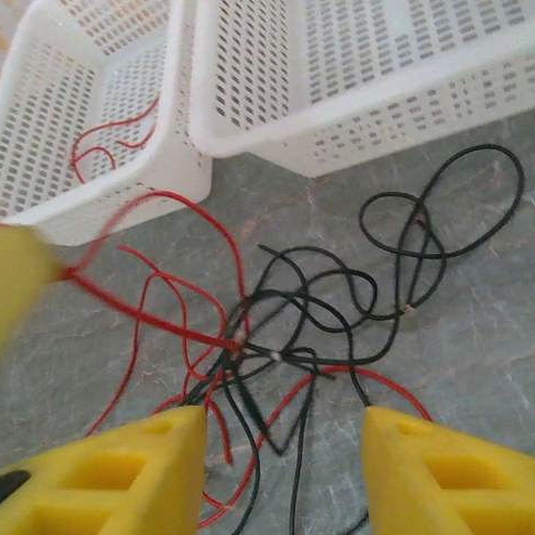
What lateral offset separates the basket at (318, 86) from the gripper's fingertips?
right: 1.2in

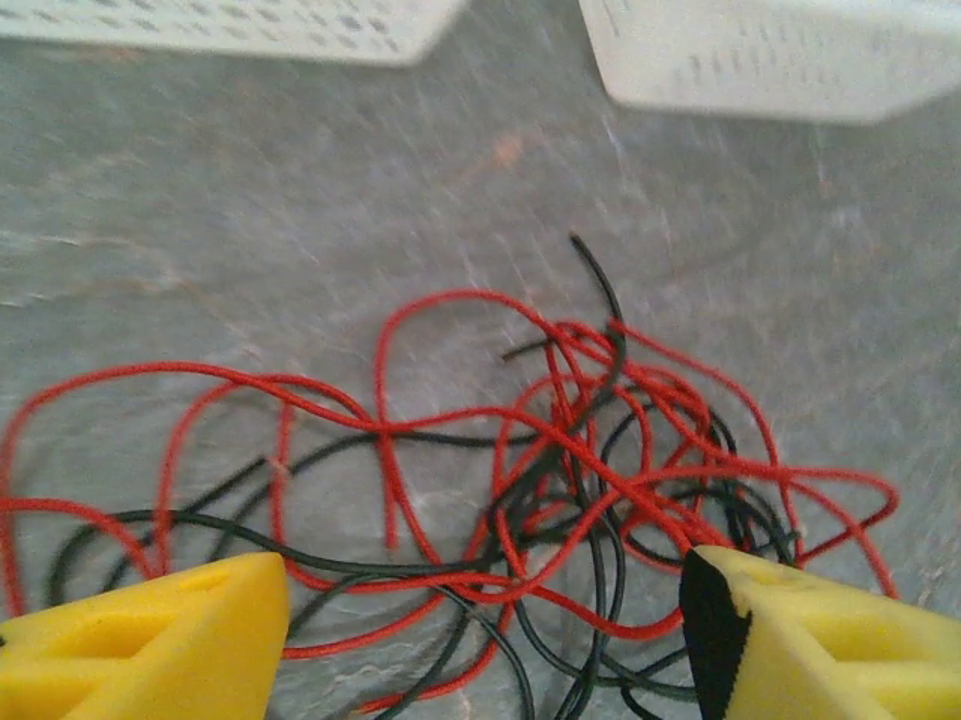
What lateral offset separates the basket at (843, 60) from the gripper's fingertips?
right: 6.5in

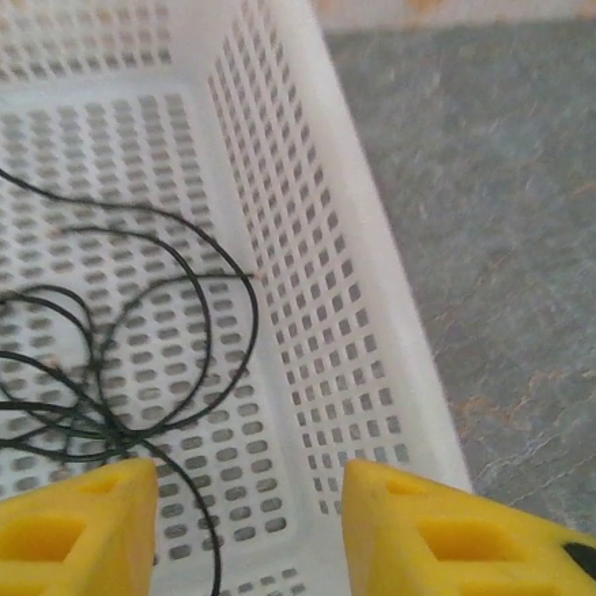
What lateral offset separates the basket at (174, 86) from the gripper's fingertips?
left: 1.9in

